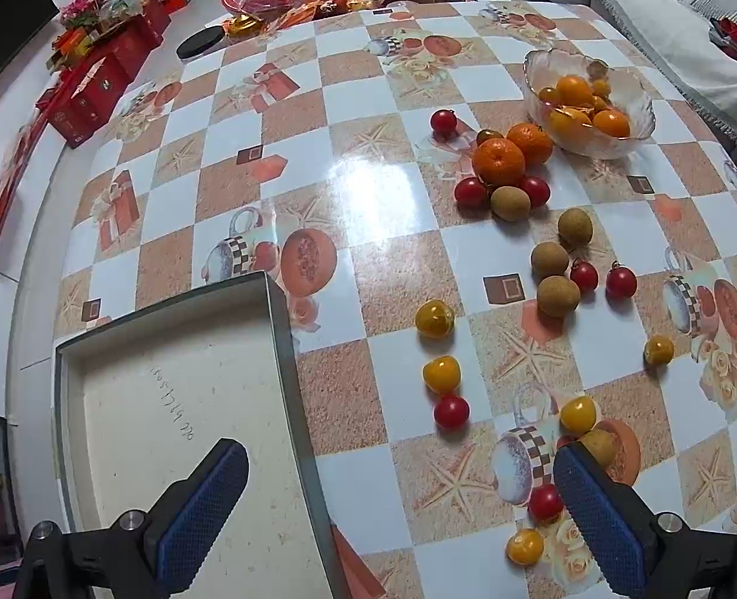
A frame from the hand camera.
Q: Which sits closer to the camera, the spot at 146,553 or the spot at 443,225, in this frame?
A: the spot at 146,553
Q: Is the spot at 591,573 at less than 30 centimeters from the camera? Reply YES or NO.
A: YES
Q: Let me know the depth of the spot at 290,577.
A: around 17.5 centimeters
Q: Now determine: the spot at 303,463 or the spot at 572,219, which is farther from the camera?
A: the spot at 572,219
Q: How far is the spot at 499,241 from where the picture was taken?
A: around 24.0 centimeters
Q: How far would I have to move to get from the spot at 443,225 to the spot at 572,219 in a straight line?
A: around 9.0 centimeters
